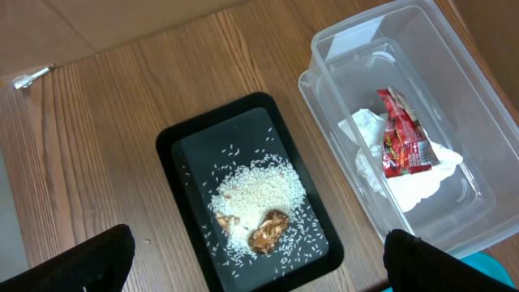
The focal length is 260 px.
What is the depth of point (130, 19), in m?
0.404
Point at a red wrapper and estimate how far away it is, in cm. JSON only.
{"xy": [408, 155], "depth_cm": 35.9}
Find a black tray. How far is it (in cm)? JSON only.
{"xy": [240, 124], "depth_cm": 42.3}
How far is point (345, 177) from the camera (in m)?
0.412
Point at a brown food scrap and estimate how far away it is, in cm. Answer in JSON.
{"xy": [265, 236], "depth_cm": 38.0}
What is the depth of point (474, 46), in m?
0.472
